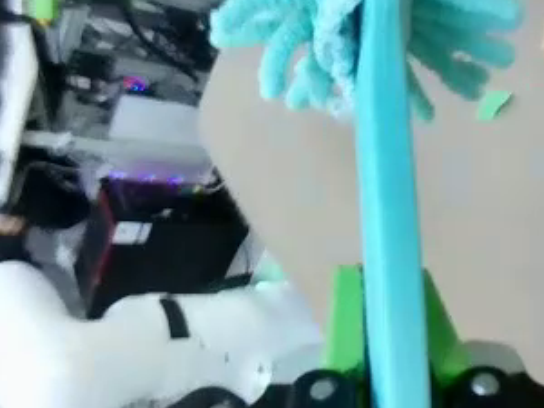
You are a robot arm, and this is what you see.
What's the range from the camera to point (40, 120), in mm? Around 2224 mm.
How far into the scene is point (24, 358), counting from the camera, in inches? 22.3 in, roughly.
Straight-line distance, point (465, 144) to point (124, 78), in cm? About 188.3 cm, straight-line.
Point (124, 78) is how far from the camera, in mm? Close to 2174 mm.
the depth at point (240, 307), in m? 0.751 m.
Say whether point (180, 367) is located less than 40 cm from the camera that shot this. nope
